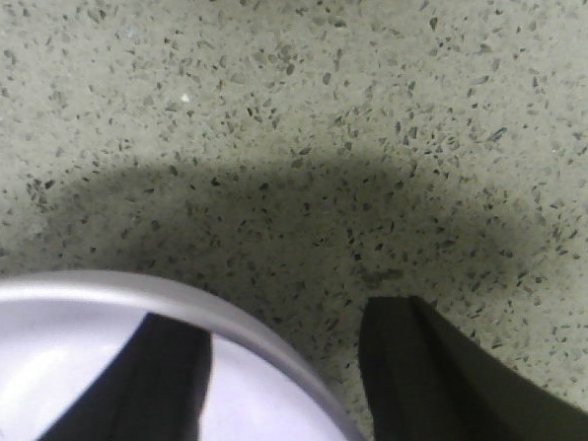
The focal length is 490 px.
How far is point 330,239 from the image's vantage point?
14.6cm

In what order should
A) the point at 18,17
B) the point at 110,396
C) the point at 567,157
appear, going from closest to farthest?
1. the point at 110,396
2. the point at 18,17
3. the point at 567,157

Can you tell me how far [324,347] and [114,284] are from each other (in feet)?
0.262

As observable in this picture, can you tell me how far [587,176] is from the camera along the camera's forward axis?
15.1cm

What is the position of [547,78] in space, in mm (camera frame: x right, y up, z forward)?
(74, 42, 144)

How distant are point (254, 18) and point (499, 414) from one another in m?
0.110

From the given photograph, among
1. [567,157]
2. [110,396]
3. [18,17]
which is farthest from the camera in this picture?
[567,157]

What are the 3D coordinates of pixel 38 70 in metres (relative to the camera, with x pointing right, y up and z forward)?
(-0.067, 0.040, 0.129)

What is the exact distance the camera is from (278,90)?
5.36 inches

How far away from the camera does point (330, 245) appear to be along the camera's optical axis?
0.146 metres

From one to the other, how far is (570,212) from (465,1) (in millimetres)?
71

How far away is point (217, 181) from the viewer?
0.139 m

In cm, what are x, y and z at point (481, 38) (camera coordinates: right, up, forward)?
(5.3, 5.2, 14.0)

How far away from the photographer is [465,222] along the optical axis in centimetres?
15.0

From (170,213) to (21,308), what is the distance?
0.043 metres

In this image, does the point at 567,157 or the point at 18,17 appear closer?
the point at 18,17

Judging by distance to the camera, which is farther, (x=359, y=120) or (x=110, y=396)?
(x=359, y=120)

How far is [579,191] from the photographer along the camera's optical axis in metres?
0.152

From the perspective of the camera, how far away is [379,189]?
0.145 m

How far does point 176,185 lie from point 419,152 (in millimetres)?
71

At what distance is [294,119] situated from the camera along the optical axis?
5.44 inches

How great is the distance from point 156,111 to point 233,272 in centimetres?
5.1
